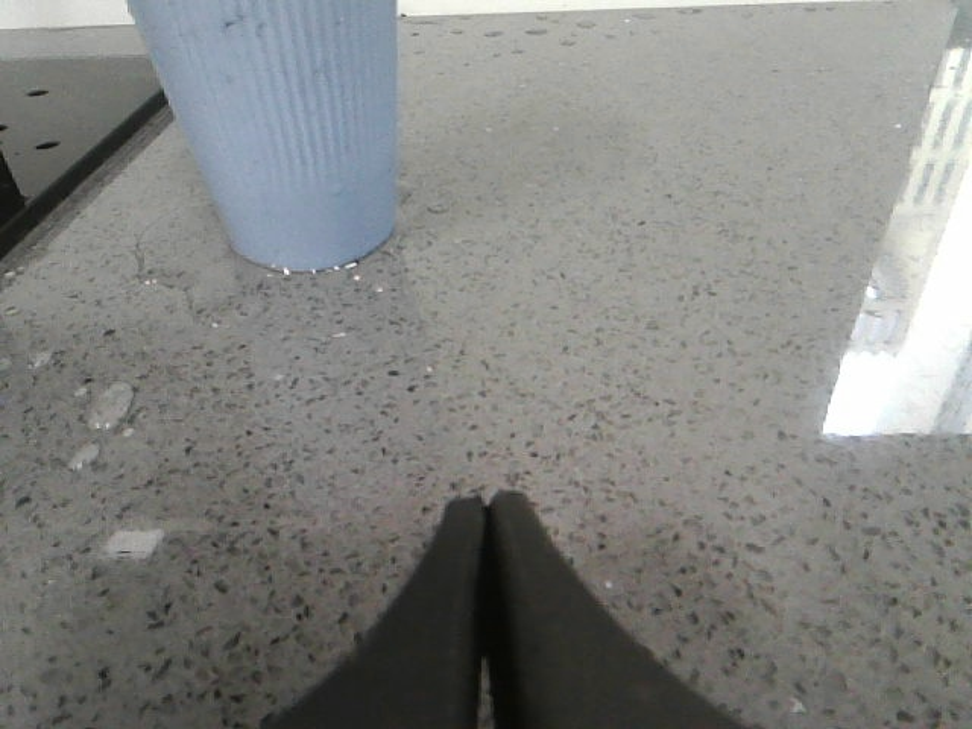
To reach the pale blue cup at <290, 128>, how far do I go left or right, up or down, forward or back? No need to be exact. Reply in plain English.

To get to the pale blue cup at <290, 128>: 55 mm to the left, 55 mm up and 118 mm forward.

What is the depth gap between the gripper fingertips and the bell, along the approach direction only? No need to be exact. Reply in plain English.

There isn't a bell in this view.

